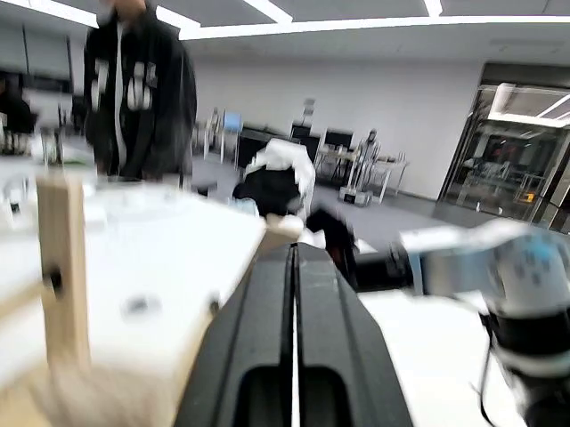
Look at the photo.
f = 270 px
the spot at <507, 231> camera distance = 21.4 cm.
the spot at <125, 104> camera distance = 107.2 cm.
the spot at <92, 105> camera distance = 108.9 cm.
the stool leg at <62, 268> camera distance = 24.2 cm.
the spot at <492, 320> camera distance = 23.8 cm.
the spot at <8, 237> camera distance = 59.3 cm.
measured depth of the spot at <73, 269> = 24.5 cm.
the spot at <69, 259> distance from lens = 24.0 cm.
